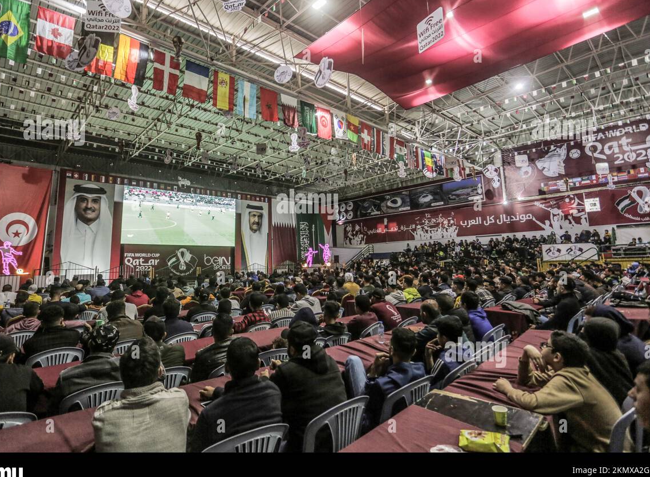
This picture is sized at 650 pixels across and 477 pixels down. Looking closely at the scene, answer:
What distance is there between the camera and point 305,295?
5.69 m

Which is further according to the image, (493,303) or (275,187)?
(275,187)

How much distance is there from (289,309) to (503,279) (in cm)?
478

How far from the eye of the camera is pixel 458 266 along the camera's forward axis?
1539 centimetres

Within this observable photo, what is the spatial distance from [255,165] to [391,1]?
43.2ft

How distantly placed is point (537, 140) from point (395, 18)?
14403mm

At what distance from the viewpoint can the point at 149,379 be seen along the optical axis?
4.70ft

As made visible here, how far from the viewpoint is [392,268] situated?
17191 mm

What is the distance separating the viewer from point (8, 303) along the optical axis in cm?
597

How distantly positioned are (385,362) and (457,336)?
2.24 ft

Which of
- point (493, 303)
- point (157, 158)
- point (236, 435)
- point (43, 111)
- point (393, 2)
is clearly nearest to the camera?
point (236, 435)

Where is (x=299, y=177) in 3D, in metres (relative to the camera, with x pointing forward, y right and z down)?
(20.29, -1.74, -3.96)

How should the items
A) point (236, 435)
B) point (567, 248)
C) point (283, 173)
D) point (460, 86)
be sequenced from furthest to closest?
point (283, 173) > point (567, 248) > point (460, 86) > point (236, 435)

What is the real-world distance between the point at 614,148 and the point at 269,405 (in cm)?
1842

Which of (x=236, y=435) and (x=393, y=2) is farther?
(x=393, y=2)

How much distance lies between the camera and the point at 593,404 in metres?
1.68

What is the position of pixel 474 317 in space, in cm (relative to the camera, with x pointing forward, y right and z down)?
(349, 158, 85)

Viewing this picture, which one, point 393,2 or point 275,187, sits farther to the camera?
point 275,187

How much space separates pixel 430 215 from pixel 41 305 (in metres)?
19.5

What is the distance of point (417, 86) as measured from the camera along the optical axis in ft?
24.4

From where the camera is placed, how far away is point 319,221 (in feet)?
75.8

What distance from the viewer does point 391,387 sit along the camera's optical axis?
213 centimetres

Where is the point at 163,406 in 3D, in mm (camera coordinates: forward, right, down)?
(1401, -733, 759)
